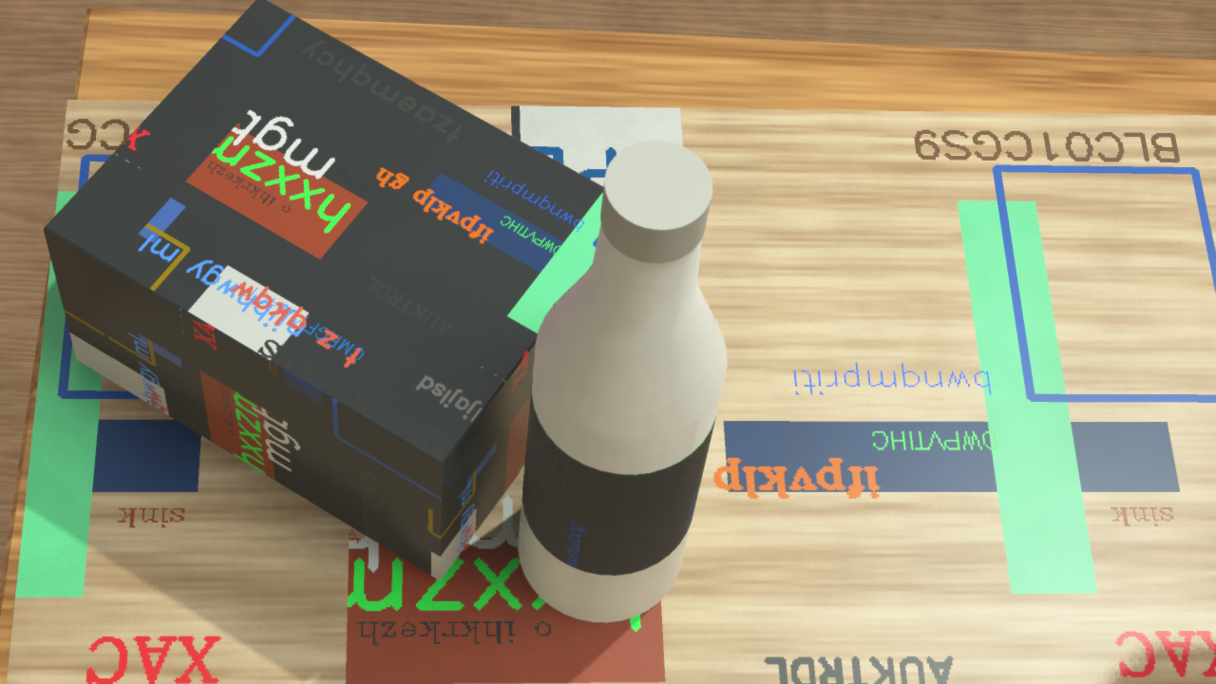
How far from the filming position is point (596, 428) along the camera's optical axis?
0.689m

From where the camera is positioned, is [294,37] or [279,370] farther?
[294,37]

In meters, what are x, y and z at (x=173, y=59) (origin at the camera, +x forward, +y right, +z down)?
(0.921, -0.177, -0.115)

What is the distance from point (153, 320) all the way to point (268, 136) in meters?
0.077

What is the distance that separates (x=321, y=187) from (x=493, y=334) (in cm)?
8.3

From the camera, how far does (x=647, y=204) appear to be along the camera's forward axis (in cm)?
62.1

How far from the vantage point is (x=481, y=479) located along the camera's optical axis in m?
0.789

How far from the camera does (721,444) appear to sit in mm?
848

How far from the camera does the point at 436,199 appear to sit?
0.787 m

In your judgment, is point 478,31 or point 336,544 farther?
point 478,31

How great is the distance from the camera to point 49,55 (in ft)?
6.268

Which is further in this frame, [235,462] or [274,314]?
[235,462]

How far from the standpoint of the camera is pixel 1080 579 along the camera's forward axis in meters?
0.830

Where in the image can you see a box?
(329, 279)

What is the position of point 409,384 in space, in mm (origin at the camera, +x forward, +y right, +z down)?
(749, -65, 14)

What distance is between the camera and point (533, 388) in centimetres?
71.5

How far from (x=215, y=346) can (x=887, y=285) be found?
0.274 meters

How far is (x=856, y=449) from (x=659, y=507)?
0.139 m
